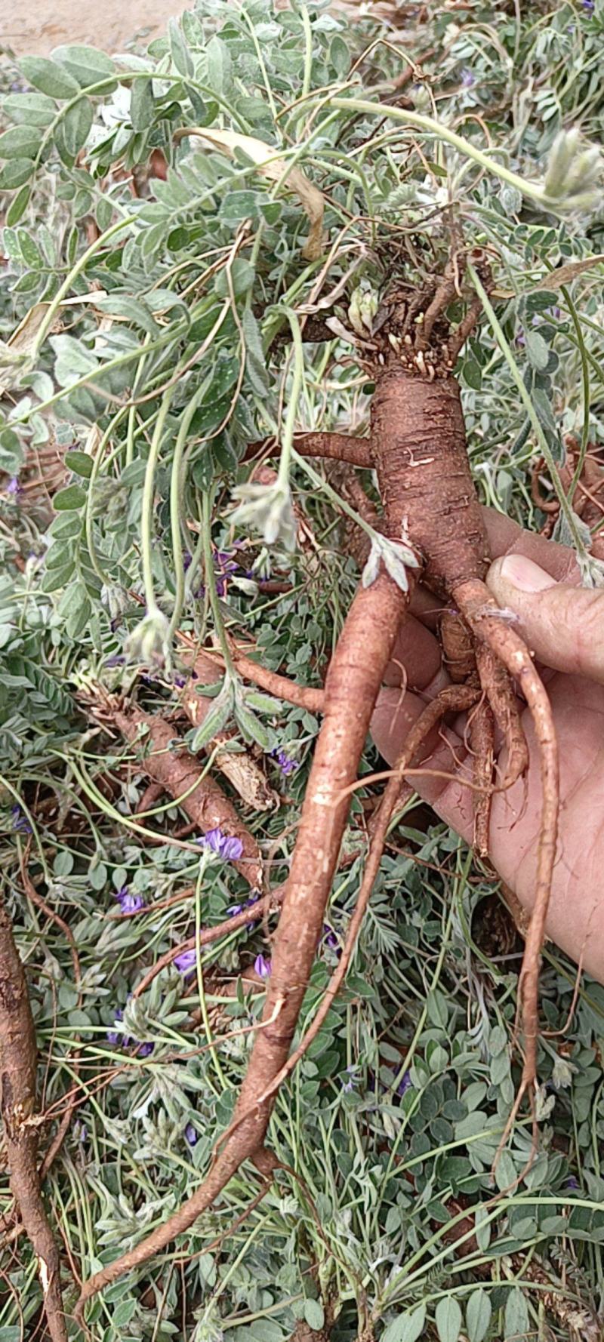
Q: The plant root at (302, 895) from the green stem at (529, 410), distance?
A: 16.4cm
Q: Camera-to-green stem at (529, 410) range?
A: 38.6cm
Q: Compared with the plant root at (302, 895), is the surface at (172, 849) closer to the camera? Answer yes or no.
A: No
